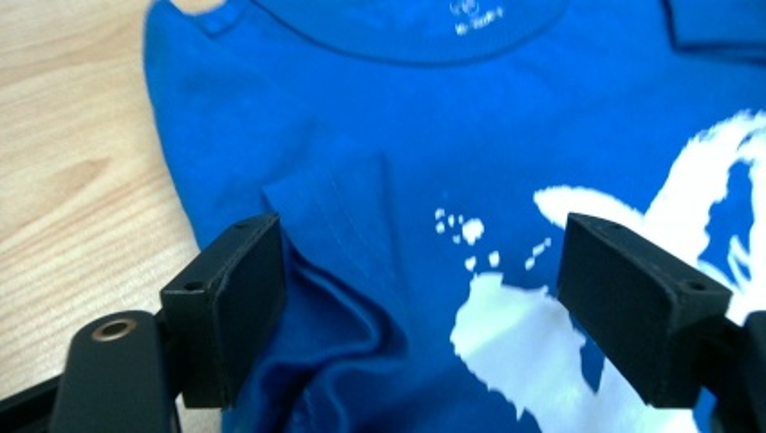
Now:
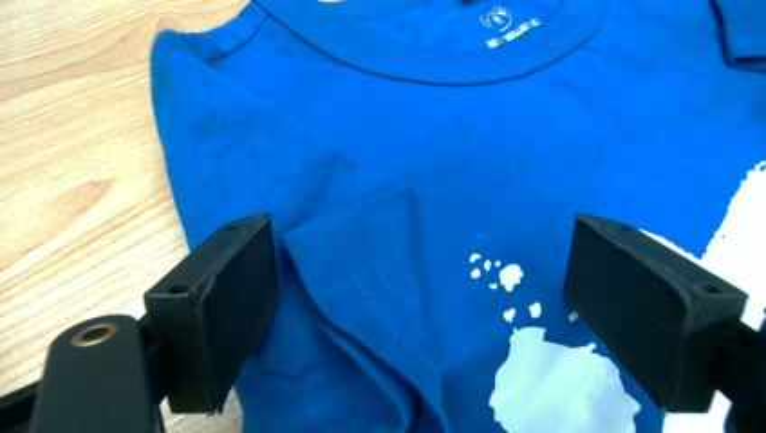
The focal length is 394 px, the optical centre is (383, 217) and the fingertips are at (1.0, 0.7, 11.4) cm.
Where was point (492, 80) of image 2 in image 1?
[459, 60]
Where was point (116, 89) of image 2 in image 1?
[112, 76]
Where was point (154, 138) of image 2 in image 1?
[149, 119]
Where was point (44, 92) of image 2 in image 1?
[42, 79]
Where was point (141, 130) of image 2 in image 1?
[137, 114]
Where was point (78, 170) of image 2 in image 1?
[75, 150]
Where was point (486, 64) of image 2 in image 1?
[454, 46]
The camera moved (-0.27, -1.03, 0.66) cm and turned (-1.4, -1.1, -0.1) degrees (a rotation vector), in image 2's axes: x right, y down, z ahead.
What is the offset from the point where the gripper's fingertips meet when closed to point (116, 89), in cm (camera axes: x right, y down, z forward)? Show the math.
Same point in image 1: (112, 76)
Lens distortion: small
Corrected for the turn = (112, 76) rotated by (1.4, 1.1, 0.1) degrees = (121, 66)
Parallax in y = 66 - 89 = -23 px
Pixels from centre = 66 - 217 = -151 px
Depth = (focal length · move down - pixels from centre · move ahead) / parallax = (394 · (-1.03) - (-151) · 0.66) / (-23) = (-405.82 - (-99.66)) / (-23) = -306.16 / (-23) = 13.3 cm
Right of the camera = (x - centre x) · depth / focal length = (116 - 383) · 13.3 / 394 = -9.0 cm
Down from the camera = (y - centre y) · depth / focal length = (89 - 217) · 13.3 / 394 = -4.3 cm
Offset = (right, down, depth) - fingertips = (-9.0, -4.3, 13.3) - (1.0, 0.7, 11.4) = (-10.0, -5.0, 1.9) cm
Would the fingertips close on that exact spot? no
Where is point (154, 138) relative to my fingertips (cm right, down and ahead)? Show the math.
Same point in image 1: (149, 119)
Lens distortion: small
Corrected for the turn = (149, 119) rotated by (1.4, 1.1, 0.1) degrees = (158, 109)
Parallax in y = 109 - 138 = -29 px
Pixels from centre = 109 - 217 = -108 px
Depth = (focal length · move down - pixels from centre · move ahead) / parallax = (394 · (-1.03) - (-108) · 0.66) / (-29) = (-405.82 - (-71.28)) / (-29) = -334.54 / (-29) = 11.5 cm
Right of the camera = (x - centre x) · depth / focal length = (154 - 383) · 11.5 / 394 = -6.7 cm
Down from the camera = (y - centre y) · depth / focal length = (138 - 217) · 11.5 / 394 = -2.3 cm
Offset = (right, down, depth) - fingertips = (-6.7, -2.3, 11.5) - (1.0, 0.7, 11.4) = (-7.7, -3.0, 0.1) cm
Would the fingertips close on that exact spot? no
